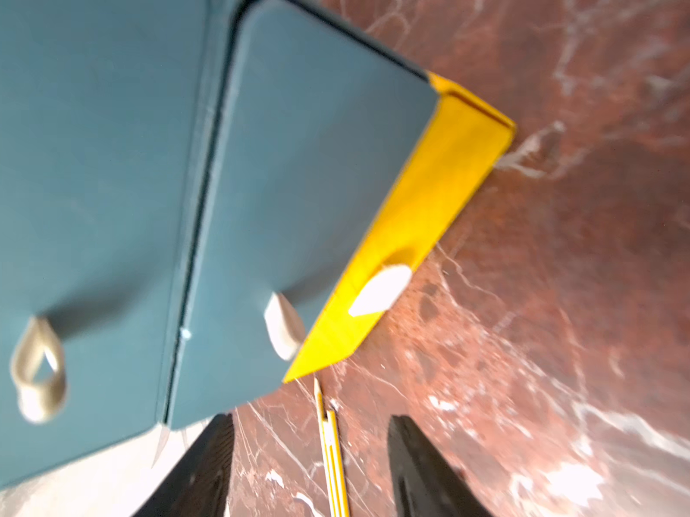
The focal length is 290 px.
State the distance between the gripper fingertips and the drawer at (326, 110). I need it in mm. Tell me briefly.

It's 89 mm.

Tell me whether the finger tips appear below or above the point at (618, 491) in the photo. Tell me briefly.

In the photo, the finger tips are above the point at (618, 491).

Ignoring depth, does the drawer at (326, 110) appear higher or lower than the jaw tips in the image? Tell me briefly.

In the image, the drawer at (326, 110) appears higher than the jaw tips.

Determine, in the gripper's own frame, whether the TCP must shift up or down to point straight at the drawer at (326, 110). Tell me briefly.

Go up.

